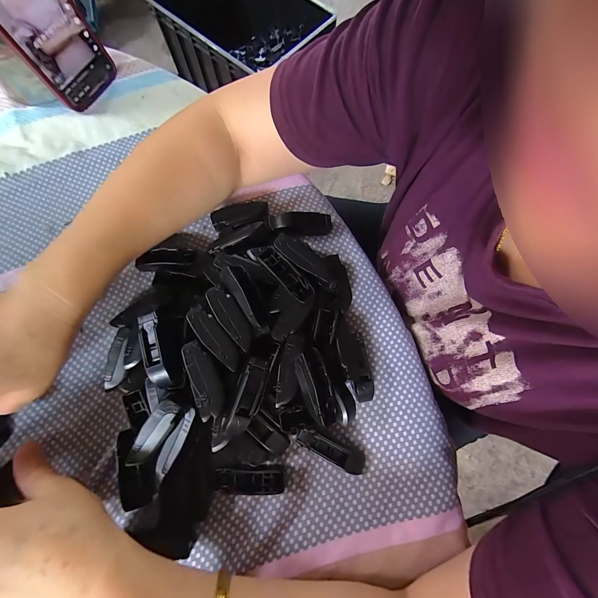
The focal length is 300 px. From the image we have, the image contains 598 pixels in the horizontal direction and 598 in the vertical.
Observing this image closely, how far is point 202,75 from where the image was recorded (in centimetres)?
127.8

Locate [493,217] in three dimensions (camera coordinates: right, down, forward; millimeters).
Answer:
(127, -53, 194)

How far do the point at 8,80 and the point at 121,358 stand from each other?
0.34 meters

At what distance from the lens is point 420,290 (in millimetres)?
283

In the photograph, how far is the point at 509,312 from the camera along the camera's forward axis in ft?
0.64

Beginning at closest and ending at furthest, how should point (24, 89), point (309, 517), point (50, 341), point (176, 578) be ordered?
point (176, 578)
point (50, 341)
point (309, 517)
point (24, 89)

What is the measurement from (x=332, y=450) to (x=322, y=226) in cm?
19.5

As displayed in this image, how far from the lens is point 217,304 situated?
225mm

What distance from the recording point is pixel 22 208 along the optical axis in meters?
0.30

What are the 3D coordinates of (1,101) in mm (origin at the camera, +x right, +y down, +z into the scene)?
(-336, -223, 336)

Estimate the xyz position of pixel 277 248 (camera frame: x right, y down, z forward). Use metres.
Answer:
(-0.017, -0.040, 0.237)

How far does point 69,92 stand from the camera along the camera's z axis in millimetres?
318

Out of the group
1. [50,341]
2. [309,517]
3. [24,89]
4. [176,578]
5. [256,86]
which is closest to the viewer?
[176,578]

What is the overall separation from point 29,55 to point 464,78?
1.256 ft

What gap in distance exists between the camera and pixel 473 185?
0.20m

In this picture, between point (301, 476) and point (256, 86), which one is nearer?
point (301, 476)

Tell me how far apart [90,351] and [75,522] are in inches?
5.12

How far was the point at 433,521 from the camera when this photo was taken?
225 mm

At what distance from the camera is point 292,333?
0.23 meters

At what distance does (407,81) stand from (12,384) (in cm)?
32.1

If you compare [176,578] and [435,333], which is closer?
[176,578]

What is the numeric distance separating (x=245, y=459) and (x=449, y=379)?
0.18 meters

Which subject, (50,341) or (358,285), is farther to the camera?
(358,285)
